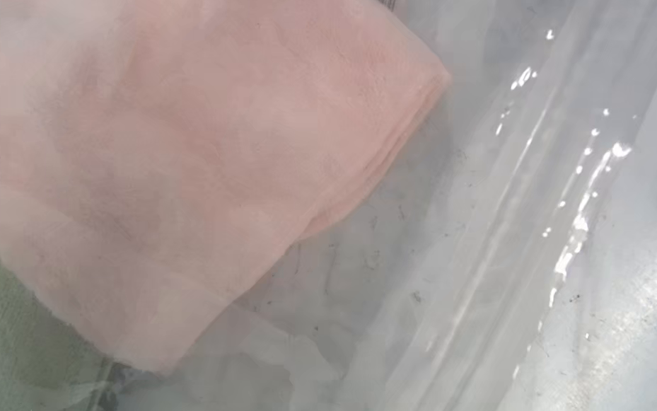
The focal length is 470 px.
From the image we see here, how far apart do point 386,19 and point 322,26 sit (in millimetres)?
29

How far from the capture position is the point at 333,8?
0.213 meters

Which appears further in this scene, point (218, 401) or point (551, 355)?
point (218, 401)

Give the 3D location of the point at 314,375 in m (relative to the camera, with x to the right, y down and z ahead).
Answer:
(-0.005, 0.067, 0.201)

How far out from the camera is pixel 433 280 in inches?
7.74

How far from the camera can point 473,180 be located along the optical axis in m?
0.198

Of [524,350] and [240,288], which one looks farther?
[240,288]

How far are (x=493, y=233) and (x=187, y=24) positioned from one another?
0.514ft

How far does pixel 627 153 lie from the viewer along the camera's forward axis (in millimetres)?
189

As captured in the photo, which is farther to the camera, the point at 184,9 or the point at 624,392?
the point at 184,9

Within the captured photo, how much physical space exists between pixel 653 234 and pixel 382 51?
0.135 metres

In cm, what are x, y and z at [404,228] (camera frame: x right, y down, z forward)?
(3.4, 0.9, 20.1)

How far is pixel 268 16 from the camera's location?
0.215 metres

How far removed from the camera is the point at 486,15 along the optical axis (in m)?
0.204

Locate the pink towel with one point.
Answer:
[138,120]

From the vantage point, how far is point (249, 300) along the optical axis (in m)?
0.209

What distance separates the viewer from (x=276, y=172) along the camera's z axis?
210mm

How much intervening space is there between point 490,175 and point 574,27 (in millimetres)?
71
